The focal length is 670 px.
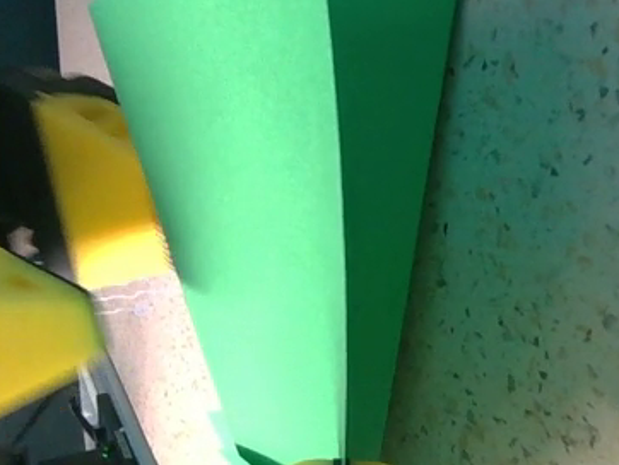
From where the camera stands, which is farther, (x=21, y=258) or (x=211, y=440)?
(x=211, y=440)

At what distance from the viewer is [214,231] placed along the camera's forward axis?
0.128m

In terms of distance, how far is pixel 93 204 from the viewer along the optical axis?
185mm

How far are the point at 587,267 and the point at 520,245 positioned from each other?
0.015 m

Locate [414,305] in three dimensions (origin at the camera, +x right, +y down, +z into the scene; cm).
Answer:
(2.3, 1.6, 14.8)

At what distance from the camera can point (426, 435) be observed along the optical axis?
0.490 feet

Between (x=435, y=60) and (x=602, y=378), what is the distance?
0.210ft

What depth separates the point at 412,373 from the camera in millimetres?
152

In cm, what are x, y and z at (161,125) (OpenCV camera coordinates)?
(-2.9, -2.1, 13.2)

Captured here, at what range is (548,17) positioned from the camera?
0.347ft

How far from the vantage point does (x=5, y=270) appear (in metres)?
0.129

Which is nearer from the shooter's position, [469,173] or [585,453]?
[585,453]

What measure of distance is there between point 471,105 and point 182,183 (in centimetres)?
5.8

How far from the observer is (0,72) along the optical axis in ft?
0.625

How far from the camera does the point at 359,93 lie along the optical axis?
12.1 cm

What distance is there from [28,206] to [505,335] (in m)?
0.142

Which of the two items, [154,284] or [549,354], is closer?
[549,354]
